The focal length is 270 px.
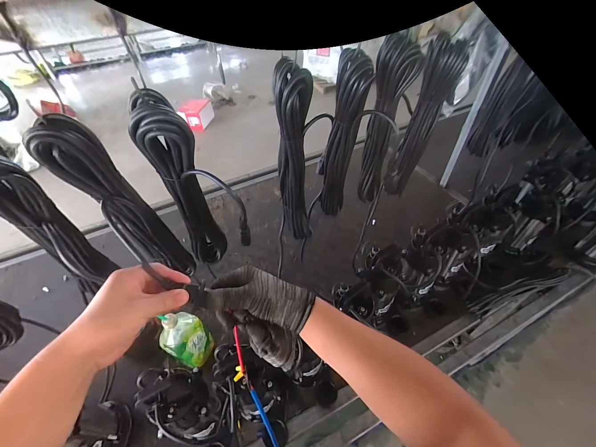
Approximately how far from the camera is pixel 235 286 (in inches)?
15.11

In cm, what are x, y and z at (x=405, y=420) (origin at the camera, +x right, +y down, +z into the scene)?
(13.2, 24.2, 32.9)

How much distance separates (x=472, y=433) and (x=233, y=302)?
0.312 meters

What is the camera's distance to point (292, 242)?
101.3 centimetres

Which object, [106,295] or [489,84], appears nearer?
[106,295]

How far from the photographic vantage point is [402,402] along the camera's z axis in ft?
1.088

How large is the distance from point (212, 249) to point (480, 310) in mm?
779

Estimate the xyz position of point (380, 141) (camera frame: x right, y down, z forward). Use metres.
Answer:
(0.173, -0.174, 0.566)

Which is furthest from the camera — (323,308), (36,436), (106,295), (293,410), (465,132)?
(465,132)

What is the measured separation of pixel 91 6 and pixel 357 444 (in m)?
1.657

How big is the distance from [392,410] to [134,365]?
703mm

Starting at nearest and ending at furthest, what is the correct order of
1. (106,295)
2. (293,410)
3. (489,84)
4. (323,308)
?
1. (106,295)
2. (323,308)
3. (293,410)
4. (489,84)

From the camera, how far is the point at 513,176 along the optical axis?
3.383 ft

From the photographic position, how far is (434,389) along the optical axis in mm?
327

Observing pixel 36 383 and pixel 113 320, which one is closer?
pixel 36 383

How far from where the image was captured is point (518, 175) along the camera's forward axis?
1.007 m

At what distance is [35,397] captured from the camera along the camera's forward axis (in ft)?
0.798

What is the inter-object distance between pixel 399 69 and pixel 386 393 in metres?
0.496

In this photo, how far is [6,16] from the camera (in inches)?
10.64

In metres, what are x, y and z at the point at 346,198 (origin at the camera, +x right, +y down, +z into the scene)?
(0.210, -0.107, 1.155)

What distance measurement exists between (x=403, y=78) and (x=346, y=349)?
463mm

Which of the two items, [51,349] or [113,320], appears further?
[113,320]

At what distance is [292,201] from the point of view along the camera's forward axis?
553mm
